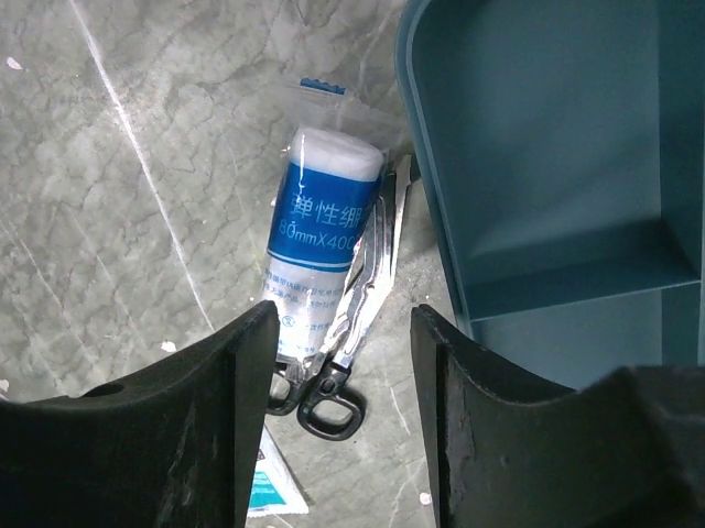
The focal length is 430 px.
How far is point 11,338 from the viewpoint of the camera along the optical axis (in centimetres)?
22.2

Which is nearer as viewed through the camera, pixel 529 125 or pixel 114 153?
pixel 529 125

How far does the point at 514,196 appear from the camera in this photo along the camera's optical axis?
0.15 metres

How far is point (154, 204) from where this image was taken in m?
0.18

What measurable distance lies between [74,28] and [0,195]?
8.4 cm

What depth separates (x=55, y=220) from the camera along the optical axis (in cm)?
18.7

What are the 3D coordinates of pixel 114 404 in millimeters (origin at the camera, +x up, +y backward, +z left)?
(-21, -63, 36)

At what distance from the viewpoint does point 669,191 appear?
0.471 feet

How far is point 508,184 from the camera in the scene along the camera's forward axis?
152 mm

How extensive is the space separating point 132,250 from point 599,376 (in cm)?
20.9

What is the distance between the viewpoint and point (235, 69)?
0.15 meters

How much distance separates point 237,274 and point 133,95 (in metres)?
0.08

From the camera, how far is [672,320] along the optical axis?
16.2 centimetres

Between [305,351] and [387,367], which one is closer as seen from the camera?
[305,351]

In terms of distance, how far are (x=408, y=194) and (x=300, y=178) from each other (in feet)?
0.15

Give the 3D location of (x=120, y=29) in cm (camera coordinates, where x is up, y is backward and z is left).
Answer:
(8.1, -14.9, 8.4)

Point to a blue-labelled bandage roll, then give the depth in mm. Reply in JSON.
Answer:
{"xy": [320, 235], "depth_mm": 141}

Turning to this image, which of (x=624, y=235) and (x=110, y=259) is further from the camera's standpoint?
(x=110, y=259)
